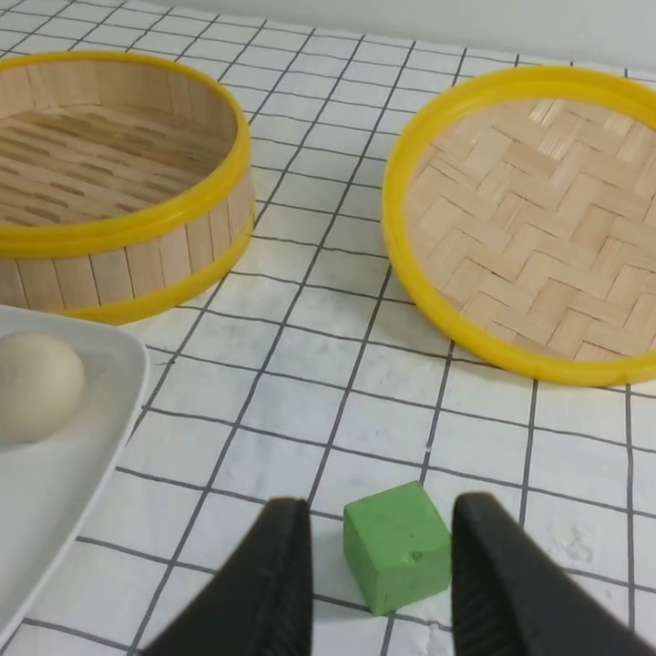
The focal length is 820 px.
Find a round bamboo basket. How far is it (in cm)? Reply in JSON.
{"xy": [59, 171], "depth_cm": 52.2}
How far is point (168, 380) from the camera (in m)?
0.434
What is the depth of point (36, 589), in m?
0.320
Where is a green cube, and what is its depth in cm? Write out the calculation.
Location: (395, 538)
Endpoints: (377, 494), (418, 600)
Span in pixels = √((418 - 377)² + (600 - 494)²) = 114 px
Actual span ≈ 4.7 cm
Distance from the camera = focal length × actual span / span in pixels = 820 × 4.7 / 114 = 33.8 cm
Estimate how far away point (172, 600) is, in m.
0.340
